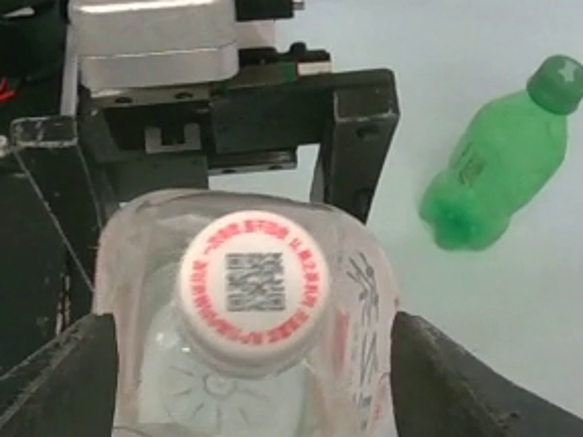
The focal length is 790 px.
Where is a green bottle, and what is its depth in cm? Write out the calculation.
Pixel: (513, 148)
Edges: (472, 122), (543, 183)
Apparent size = √((543 − 472)² + (183 − 122)²) = 94 px
True size ≈ 5.7 cm
Distance from the camera = focal length × true size / apparent size = 790 × 5.7 / 94 = 47.9 cm
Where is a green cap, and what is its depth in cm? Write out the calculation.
Pixel: (557, 88)
Edges: (542, 106), (577, 64)
Apparent size = √((577 − 542)² + (106 − 64)²) = 55 px
True size ≈ 2.9 cm
Distance from the camera = focal length × true size / apparent size = 790 × 2.9 / 55 = 41.7 cm
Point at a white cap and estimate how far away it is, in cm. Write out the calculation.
Pixel: (256, 274)
Edges: (253, 211), (253, 369)
Apparent size = 369 − 211 = 158 px
True size ≈ 3.1 cm
Distance from the camera = focal length × true size / apparent size = 790 × 3.1 / 158 = 15.5 cm
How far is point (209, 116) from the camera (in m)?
0.280
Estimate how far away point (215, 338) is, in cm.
15.0
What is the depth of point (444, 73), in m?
0.661
